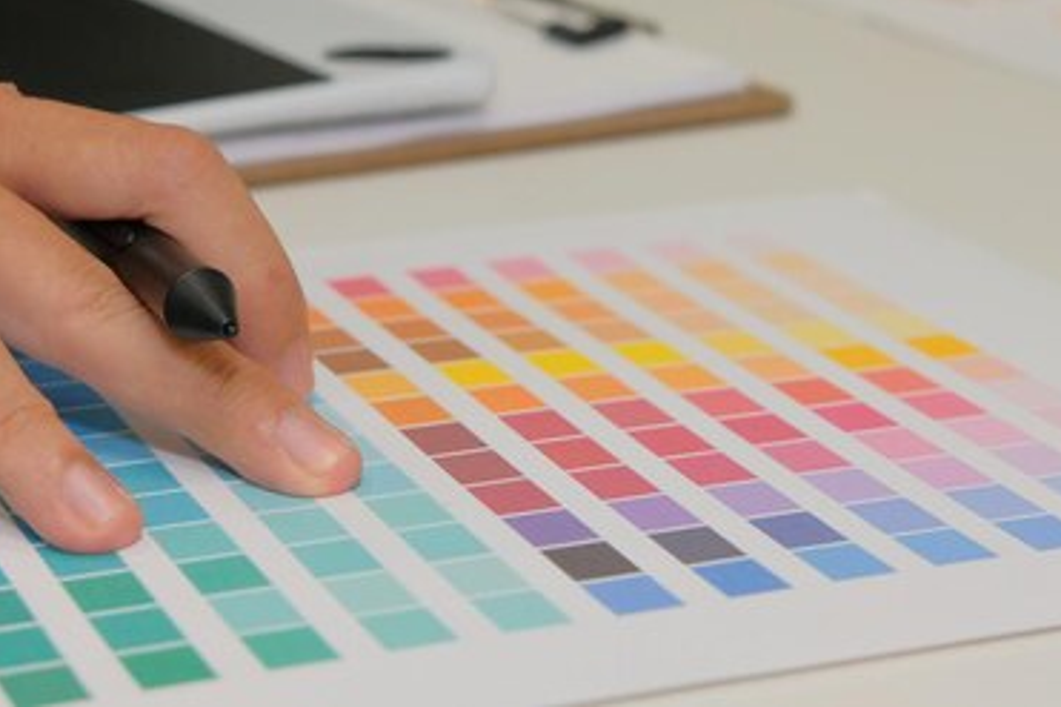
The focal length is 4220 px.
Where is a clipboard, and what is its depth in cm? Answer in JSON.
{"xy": [521, 47], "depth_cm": 103.9}
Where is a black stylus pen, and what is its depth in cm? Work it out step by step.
Pixel: (164, 279)
Endpoints: (64, 224), (235, 330)
Apparent size = √((235 - 64)² + (330 - 224)²) = 201 px
True size ≈ 3.8 cm
Depth = focal length · true size / apparent size = 4220 · 3.8 / 201 = 79.8 cm
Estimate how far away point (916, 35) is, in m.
1.094
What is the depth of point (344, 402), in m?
0.827
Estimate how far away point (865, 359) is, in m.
0.849
